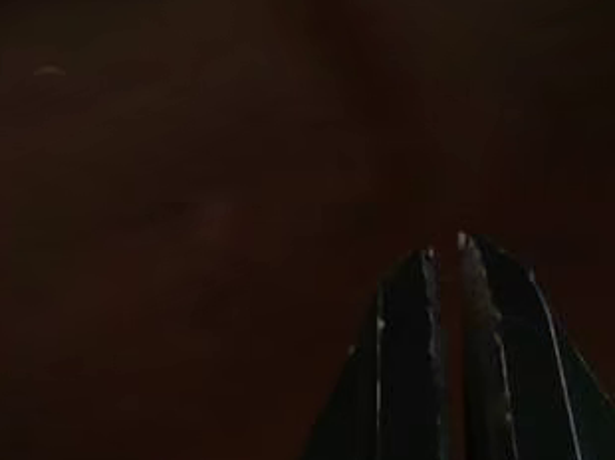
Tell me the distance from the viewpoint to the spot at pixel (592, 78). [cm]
32.2 centimeters, roughly.
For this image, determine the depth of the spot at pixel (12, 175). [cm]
31.0 centimeters or so.
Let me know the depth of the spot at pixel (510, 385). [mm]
Depth: 76 millimeters.
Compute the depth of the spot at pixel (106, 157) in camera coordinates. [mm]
312 millimeters, roughly.
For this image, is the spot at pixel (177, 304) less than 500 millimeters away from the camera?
Yes
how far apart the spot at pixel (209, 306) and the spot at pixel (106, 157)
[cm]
It's about 9.1 centimeters.
